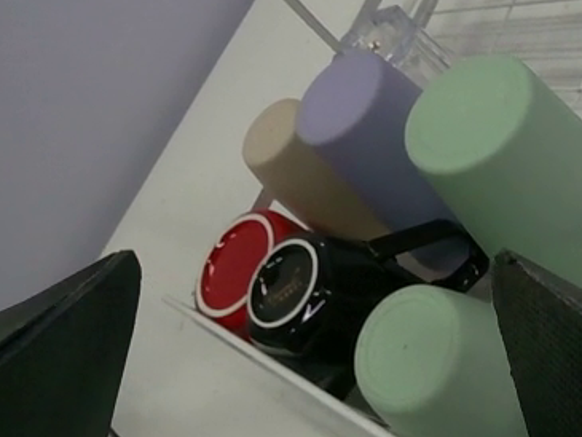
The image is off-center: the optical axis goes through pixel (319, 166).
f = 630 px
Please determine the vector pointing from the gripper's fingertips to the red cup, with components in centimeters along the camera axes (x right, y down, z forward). (-3.5, 2.2, 23.8)
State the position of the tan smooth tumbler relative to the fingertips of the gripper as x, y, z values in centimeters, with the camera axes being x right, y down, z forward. (-2.1, -2.0, 23.5)
